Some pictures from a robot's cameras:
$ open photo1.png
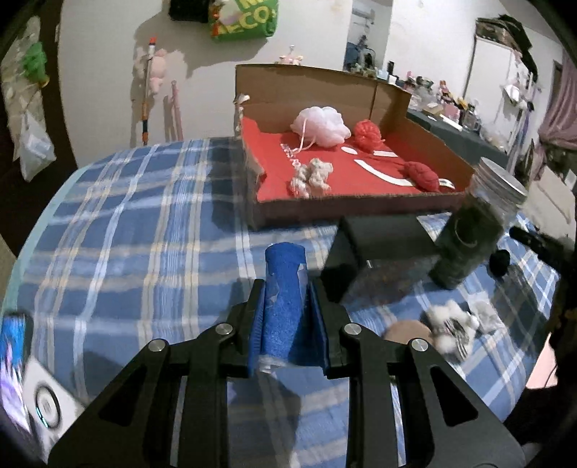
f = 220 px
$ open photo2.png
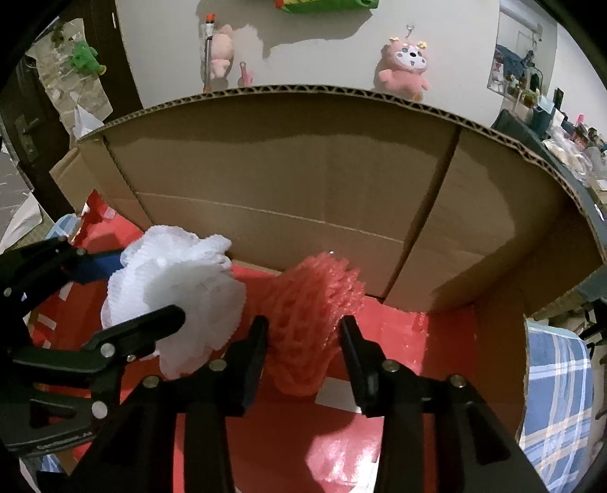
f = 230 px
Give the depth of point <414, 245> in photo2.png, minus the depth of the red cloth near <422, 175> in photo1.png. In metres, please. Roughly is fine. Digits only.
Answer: -0.20
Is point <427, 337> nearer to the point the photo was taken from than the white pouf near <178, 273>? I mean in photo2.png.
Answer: no
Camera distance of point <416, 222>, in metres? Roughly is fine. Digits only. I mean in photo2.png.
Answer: 0.10
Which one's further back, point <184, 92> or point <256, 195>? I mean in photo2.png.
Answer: point <184, 92>
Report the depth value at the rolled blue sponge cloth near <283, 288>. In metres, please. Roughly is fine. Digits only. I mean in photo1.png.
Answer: 0.11
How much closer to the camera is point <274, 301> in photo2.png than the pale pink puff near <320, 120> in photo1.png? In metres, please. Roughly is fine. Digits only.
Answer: 0.19
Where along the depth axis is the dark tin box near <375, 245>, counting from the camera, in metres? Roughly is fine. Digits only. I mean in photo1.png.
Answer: 0.12
